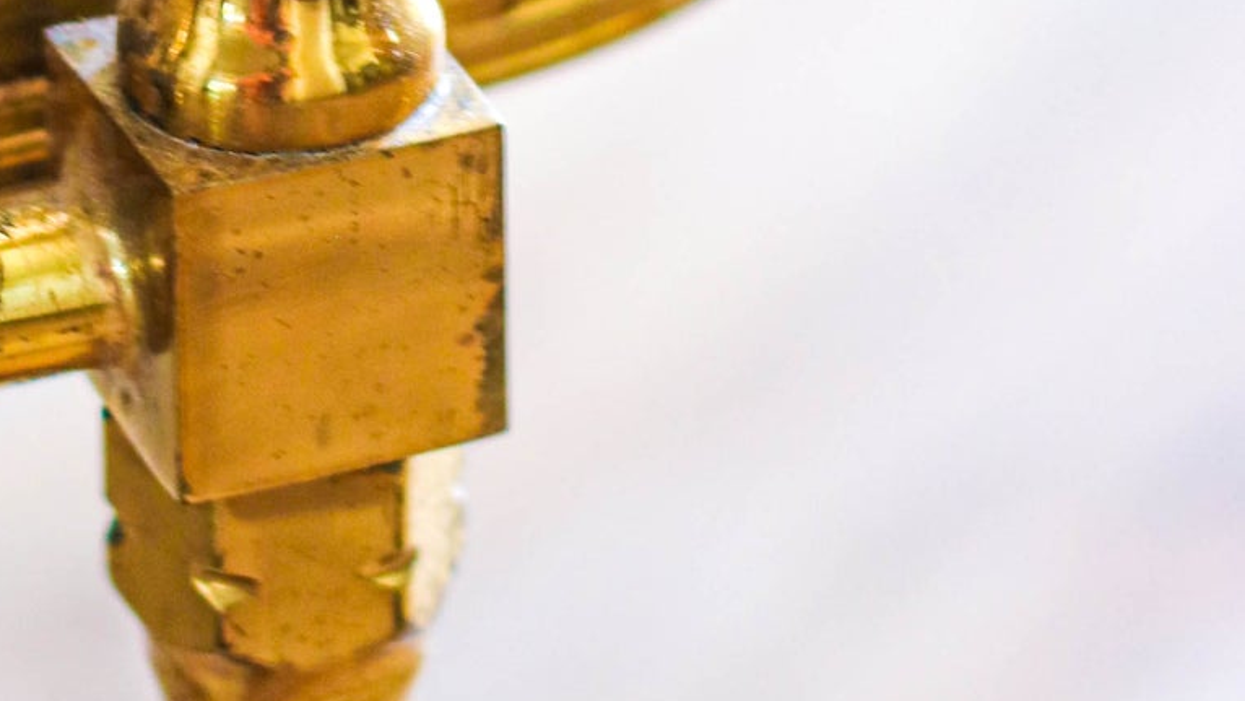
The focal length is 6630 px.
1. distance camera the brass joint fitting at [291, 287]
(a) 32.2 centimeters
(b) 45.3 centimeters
b
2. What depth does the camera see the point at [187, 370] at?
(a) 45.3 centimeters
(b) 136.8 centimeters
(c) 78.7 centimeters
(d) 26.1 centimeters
a
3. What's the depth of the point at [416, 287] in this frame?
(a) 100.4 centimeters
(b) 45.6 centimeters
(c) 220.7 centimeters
b
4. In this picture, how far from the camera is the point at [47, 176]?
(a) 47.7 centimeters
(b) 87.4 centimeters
a
